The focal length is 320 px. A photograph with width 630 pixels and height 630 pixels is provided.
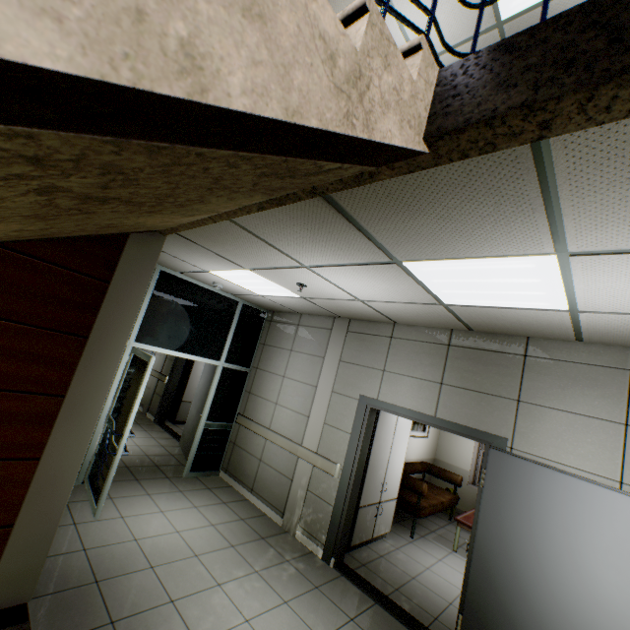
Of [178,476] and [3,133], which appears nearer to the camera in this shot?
[3,133]

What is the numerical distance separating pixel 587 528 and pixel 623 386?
1271 mm

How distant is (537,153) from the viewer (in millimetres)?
1156

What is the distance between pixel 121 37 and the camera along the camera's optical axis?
0.45 metres

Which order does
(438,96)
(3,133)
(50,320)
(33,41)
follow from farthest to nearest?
(50,320)
(438,96)
(3,133)
(33,41)

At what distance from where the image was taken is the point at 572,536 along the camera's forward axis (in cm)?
255

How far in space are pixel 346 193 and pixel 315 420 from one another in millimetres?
3947

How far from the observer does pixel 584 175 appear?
118 cm

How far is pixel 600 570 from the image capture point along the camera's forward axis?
93.2 inches

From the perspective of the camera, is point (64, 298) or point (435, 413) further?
point (435, 413)

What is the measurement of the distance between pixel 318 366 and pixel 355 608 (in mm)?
2976

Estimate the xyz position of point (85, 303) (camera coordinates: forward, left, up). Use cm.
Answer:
(266, 194, 10)

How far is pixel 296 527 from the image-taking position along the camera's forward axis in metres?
4.54

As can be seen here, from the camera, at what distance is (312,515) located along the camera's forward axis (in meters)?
4.47

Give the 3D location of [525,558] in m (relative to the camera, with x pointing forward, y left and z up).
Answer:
(2.75, -1.84, -2.13)

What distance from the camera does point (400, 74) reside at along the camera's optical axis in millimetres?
978

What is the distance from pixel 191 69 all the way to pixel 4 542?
3.58 meters

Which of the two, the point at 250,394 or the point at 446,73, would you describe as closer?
the point at 446,73

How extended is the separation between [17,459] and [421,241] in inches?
133

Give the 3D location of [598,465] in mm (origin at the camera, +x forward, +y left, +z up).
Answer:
(2799, -2523, -1334)

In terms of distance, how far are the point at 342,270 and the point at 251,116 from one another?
2328 mm

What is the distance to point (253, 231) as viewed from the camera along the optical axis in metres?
2.58

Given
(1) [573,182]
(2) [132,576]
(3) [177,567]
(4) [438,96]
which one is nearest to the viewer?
(4) [438,96]
